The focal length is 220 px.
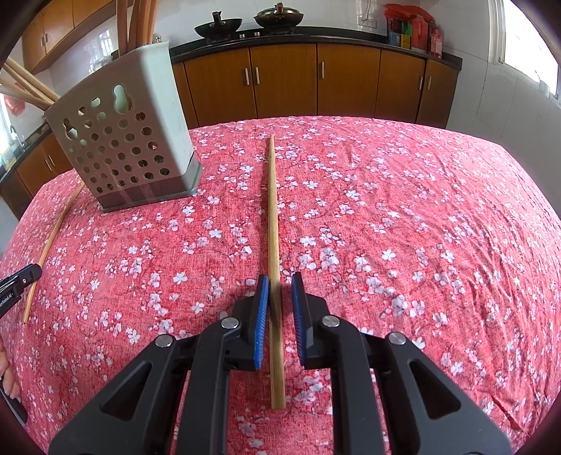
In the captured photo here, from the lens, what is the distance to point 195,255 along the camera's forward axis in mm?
148

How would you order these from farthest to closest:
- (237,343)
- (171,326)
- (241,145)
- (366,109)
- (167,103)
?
1. (366,109)
2. (241,145)
3. (167,103)
4. (171,326)
5. (237,343)

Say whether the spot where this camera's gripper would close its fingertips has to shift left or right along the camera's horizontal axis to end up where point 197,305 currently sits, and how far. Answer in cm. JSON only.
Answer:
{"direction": "left", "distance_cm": 5.3}

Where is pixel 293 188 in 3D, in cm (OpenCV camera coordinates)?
(1.2, -3.5, 19.0)

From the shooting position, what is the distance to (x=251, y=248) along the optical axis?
0.494 ft

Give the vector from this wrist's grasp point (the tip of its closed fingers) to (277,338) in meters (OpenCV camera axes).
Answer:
(-0.003, 0.024, -0.022)

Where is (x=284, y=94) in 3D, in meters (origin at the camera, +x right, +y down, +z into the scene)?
(0.028, -0.800, 1.124)

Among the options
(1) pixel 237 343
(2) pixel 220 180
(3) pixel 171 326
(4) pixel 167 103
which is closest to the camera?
(1) pixel 237 343

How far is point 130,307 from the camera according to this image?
0.396 feet

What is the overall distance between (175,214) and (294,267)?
117mm

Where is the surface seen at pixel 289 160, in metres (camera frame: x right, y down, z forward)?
(0.010, -0.071, 0.220)

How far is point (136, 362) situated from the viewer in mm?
51

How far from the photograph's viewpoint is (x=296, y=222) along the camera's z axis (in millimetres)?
164

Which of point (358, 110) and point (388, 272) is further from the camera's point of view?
point (358, 110)

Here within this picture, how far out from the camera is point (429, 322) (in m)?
0.10

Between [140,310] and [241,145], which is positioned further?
[241,145]

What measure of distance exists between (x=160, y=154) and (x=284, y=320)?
16.1cm

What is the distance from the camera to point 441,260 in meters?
0.13

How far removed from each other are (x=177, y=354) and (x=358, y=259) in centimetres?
12.1

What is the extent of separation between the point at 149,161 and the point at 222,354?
6.70 inches

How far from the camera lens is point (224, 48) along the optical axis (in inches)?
33.68

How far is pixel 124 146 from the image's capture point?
0.462 ft

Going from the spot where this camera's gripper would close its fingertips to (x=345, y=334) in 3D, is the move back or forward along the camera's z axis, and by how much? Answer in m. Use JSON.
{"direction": "back", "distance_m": 0.060}

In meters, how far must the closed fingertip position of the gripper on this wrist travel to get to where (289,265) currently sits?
0.02

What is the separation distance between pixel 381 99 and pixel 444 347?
153.5 centimetres

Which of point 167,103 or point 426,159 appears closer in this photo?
point 167,103

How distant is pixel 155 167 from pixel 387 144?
0.879 feet
